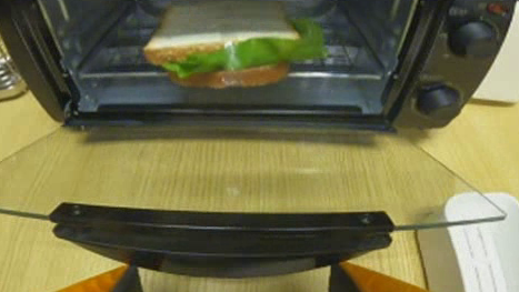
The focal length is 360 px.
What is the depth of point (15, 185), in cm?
30.0
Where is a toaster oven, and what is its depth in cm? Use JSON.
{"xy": [409, 16], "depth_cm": 22.0}
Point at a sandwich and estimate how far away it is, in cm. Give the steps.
Position in the image: (227, 43)
Edges: (144, 48), (322, 40)
Apparent size = sqrt((322 - 144)^2 + (48 - 40)^2) = 178 px
Physical size: about 13.3 cm
Depth = focal length * physical size / apparent size = 360 * 13.3 / 178 = 26.9 cm
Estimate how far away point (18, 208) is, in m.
0.282
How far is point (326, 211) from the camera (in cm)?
27.4
